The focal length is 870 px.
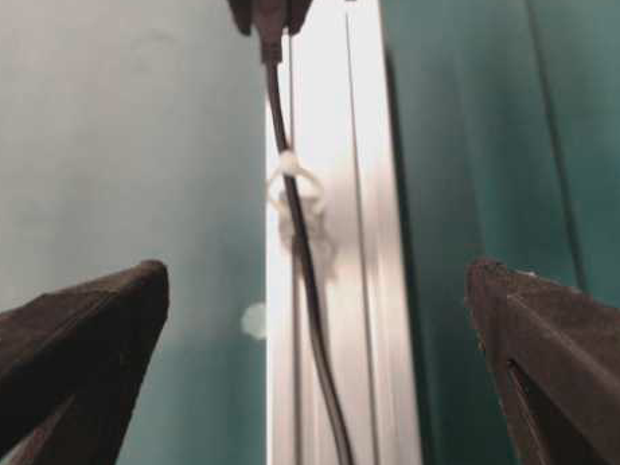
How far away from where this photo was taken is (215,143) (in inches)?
17.58

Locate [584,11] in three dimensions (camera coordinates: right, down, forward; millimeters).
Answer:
(159, -128, 507)

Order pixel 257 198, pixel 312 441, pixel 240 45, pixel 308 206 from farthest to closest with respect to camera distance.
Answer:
pixel 240 45
pixel 257 198
pixel 308 206
pixel 312 441

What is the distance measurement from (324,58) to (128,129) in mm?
107

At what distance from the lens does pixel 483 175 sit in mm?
441

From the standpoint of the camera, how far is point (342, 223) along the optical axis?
39.6 centimetres

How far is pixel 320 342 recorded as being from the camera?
1.173ft

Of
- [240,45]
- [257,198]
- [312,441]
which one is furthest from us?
[240,45]

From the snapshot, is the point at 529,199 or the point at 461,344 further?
the point at 529,199

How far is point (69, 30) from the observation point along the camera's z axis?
0.485 metres

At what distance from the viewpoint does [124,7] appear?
496 millimetres

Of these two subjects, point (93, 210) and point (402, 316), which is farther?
point (93, 210)

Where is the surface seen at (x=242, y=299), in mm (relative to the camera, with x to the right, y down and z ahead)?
(-31, 30, 399)

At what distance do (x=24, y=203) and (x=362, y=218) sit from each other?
0.532 ft

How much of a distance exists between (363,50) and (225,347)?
0.173 meters

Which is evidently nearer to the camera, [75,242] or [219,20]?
[75,242]

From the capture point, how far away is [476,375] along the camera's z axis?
380mm

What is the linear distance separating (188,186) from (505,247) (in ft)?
0.514

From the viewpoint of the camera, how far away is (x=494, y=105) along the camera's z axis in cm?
46.6

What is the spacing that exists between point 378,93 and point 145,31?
13.9cm

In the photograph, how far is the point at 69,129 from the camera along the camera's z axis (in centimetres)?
44.8

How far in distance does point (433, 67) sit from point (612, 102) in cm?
9.8

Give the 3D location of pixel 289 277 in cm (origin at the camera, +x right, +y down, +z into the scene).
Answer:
(-0.9, 1.9, 37.7)
